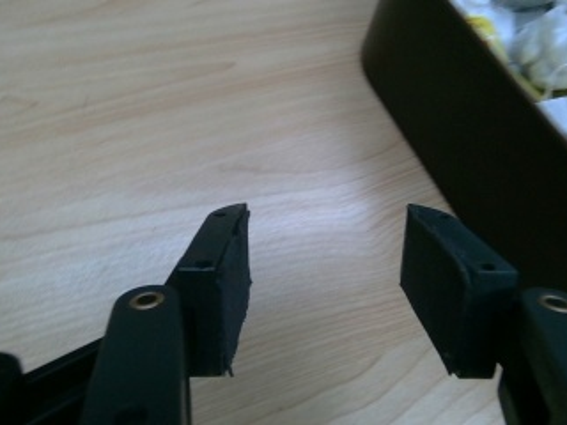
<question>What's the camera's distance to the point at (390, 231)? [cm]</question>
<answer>16.5 cm</answer>
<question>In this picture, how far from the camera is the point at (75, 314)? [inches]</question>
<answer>5.4 in</answer>
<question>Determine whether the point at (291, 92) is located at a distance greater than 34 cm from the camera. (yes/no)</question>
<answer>no</answer>
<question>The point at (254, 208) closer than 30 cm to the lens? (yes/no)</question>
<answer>yes</answer>
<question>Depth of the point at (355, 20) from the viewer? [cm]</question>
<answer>21.8 cm</answer>
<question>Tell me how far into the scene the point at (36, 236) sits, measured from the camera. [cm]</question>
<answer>14.6 cm</answer>
